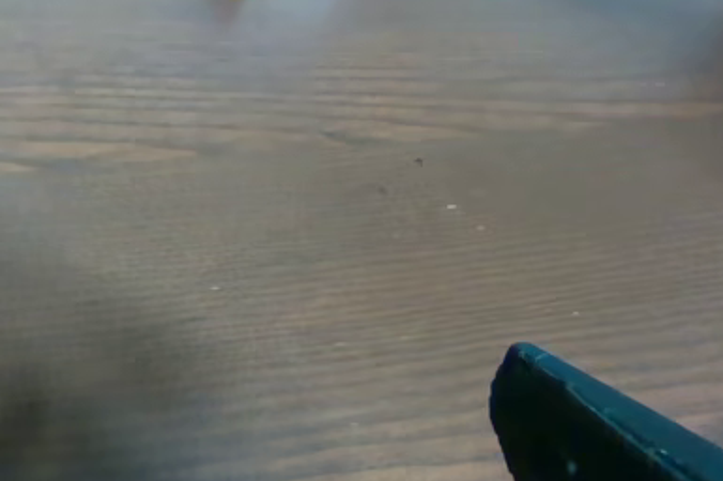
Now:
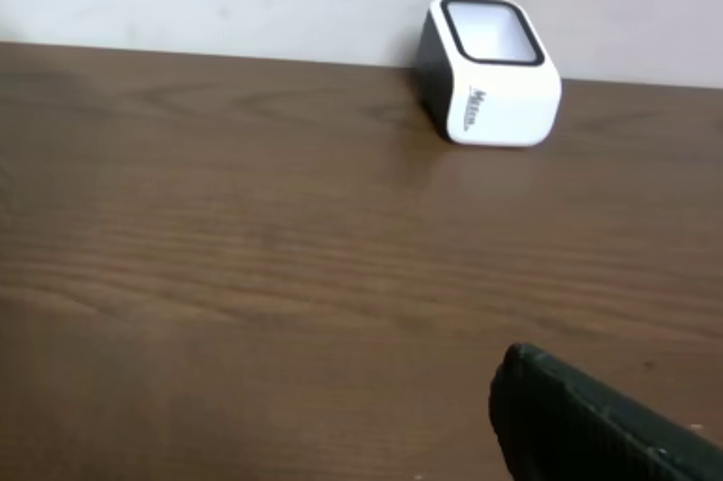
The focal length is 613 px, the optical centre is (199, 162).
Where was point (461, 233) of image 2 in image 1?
[262, 62]
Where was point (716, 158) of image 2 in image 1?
out of view
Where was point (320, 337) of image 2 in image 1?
[121, 174]
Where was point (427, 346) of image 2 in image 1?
[226, 170]
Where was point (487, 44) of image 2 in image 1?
out of view
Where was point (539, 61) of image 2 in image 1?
out of view
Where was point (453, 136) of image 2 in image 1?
out of view
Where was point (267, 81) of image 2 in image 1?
out of view
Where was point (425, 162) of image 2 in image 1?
out of view
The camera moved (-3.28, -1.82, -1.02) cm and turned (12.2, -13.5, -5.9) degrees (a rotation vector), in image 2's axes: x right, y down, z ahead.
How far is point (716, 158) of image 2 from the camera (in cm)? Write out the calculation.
Match in image 1: out of view, so can't triangulate
Depth ≈ 50.5 cm
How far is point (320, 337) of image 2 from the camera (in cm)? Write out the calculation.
Match in image 1: (121, 174)
Lens distortion: small
Without the rotation = (121, 174) rotated by (-12.2, 13.5, 5.9) degrees = (259, 307)
Parallax in x = 259 - 320 = -61 px
Pixels from centre = 259 - 199 = 60 px
Depth = (focal length · move right - pixels from centre · move ahead) / parallax = (613 · (-3.28) - 60 · (-1.02)) / (-61) = (-2010.64 - (-61.2)) / (-61) = -1949.44 / (-61) = 32.0 cm
